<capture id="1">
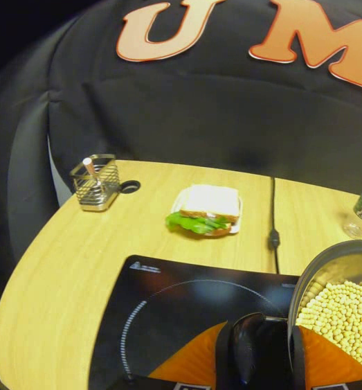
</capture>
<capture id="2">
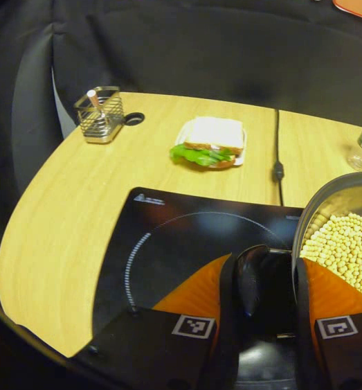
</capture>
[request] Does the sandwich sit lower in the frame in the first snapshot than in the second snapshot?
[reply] yes
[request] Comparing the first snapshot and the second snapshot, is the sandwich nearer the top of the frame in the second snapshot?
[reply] yes
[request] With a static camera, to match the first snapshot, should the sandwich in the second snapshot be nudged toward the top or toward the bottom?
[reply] toward the bottom
